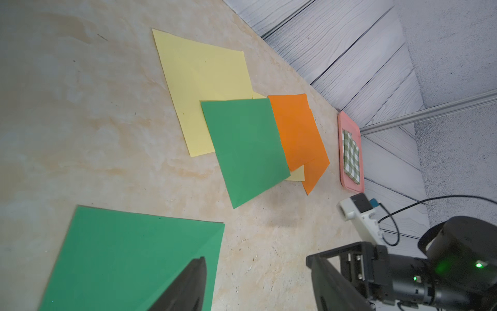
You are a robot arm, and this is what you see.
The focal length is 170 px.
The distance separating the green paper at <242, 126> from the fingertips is 29.7cm.
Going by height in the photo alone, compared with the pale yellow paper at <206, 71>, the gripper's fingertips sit lower.
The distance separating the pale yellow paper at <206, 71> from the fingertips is 32.4cm.
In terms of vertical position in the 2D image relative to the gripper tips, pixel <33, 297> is further down.
